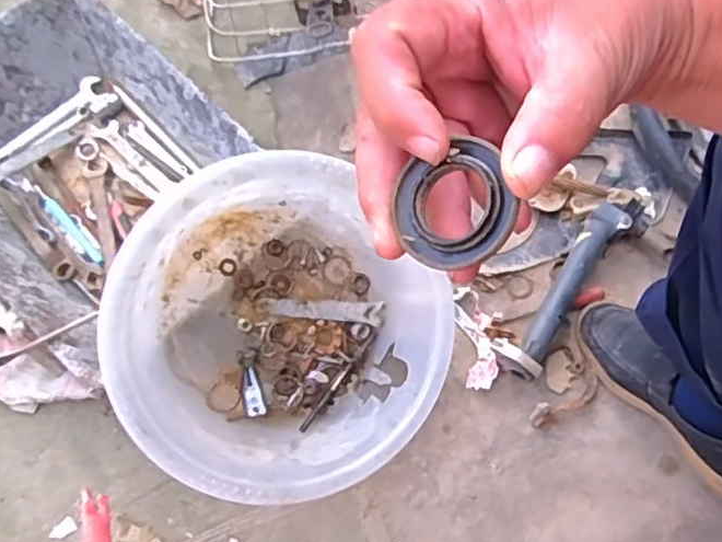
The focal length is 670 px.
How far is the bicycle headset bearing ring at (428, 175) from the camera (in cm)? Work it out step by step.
Endpoints: (456, 136), (456, 270)
Real span ≈ 4.5 cm
Span in pixels = 270 - 136 = 134 px
Distance = focal length · real span / span in pixels = 670 · 4.5 / 134 = 22.5 cm
